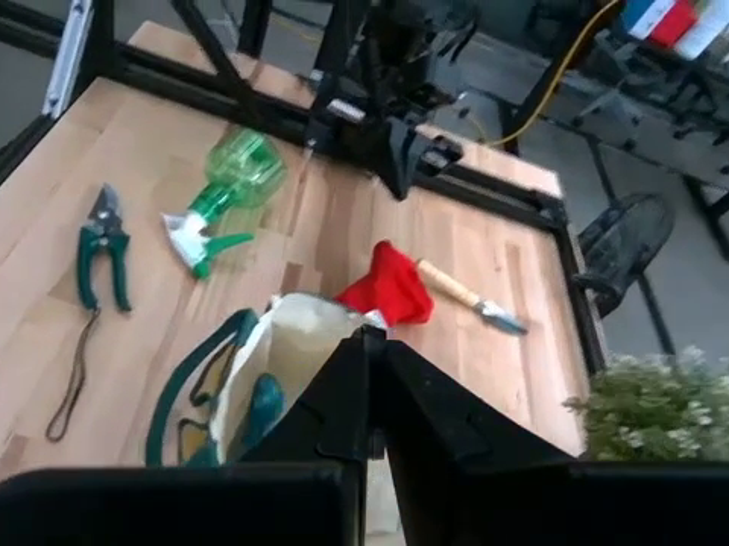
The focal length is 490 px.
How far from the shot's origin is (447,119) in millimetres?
2843

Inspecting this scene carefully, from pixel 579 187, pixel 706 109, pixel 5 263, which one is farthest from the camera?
pixel 706 109

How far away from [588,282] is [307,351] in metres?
0.505

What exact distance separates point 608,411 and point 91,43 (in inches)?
28.95

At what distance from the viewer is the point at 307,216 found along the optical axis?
64.9cm

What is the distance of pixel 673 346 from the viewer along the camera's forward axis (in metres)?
2.319

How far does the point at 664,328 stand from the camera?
7.821 feet

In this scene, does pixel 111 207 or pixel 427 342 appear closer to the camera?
pixel 111 207

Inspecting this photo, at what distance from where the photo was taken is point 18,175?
20.35 inches

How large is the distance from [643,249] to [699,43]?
1034 millimetres

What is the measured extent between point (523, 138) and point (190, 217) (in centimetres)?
282.2

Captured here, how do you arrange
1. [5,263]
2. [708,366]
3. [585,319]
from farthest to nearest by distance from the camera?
[585,319] > [5,263] > [708,366]

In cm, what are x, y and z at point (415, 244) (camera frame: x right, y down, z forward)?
(7.0, -3.9, 69.6)

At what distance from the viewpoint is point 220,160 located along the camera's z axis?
56.1 cm

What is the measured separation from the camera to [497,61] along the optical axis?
3.580 meters

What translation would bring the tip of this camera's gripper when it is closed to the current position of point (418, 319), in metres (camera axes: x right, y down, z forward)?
(0.058, 0.035, 0.466)

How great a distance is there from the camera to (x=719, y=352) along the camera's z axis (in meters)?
2.424

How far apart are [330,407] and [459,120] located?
299.9cm

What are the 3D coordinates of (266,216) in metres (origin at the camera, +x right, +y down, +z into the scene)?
(-0.126, -0.073, 0.622)

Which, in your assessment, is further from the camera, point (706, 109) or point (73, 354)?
point (706, 109)

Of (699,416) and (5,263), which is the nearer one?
(699,416)

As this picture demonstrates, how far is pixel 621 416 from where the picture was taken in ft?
1.378

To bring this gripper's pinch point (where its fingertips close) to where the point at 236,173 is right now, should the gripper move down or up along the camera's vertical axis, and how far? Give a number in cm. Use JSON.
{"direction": "up", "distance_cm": 13.4}

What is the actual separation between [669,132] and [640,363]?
400.0cm

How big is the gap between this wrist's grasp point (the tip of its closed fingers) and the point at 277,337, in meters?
0.311

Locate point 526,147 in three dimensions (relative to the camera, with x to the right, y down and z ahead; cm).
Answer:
(94.6, -73.7, 295.5)

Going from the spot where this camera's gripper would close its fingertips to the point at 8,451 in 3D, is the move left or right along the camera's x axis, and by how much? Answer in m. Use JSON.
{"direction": "left", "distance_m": 0.283}
